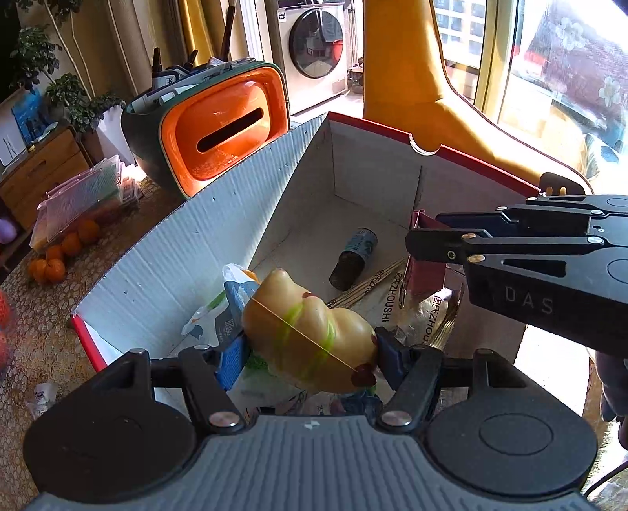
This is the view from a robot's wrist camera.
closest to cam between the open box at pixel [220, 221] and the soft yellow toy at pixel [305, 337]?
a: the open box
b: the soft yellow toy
b
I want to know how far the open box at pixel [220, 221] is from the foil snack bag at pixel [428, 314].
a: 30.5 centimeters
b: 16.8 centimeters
b
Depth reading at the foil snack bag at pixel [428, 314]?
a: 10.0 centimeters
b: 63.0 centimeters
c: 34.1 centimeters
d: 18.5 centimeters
d
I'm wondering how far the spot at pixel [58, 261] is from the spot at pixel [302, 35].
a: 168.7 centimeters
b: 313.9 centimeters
a
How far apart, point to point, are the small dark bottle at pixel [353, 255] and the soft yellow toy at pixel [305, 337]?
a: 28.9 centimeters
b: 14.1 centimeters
b
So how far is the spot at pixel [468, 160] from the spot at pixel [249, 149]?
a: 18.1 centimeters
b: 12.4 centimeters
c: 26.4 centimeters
c
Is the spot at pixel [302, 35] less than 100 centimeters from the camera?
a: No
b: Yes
a
